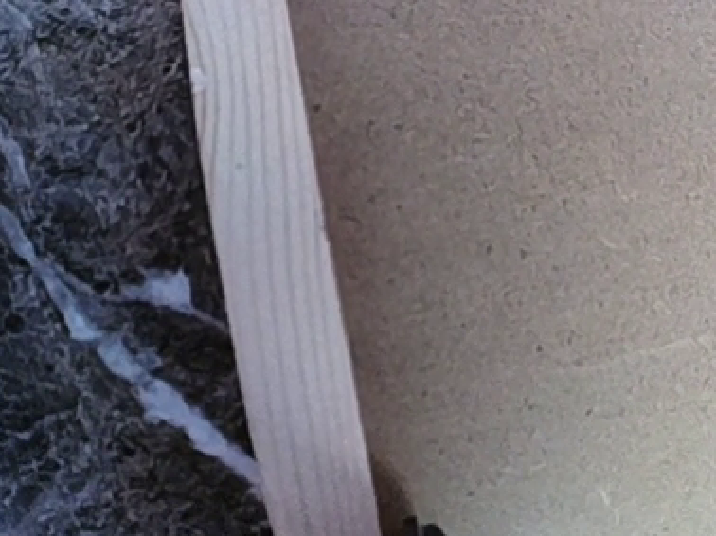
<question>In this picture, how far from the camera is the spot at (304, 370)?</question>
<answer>The depth is 0.104 metres.</answer>
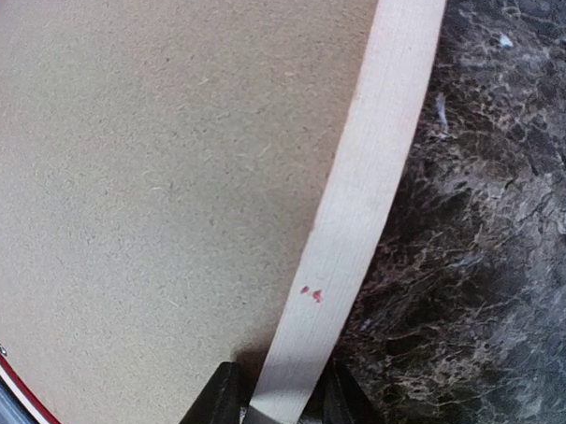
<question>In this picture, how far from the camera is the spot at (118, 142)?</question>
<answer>The depth is 0.101 metres.</answer>
